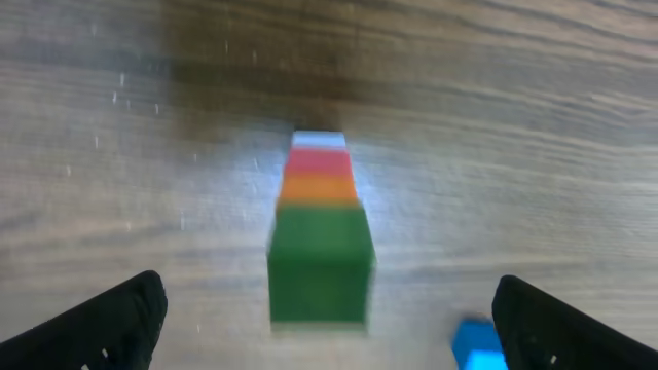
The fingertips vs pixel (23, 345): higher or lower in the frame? higher
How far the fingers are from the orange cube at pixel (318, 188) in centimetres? 3.1 cm
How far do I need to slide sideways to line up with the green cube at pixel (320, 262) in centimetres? 0.2 cm to the left
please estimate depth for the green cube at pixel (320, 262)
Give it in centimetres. 8.1 cm
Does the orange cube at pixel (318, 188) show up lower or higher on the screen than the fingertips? higher
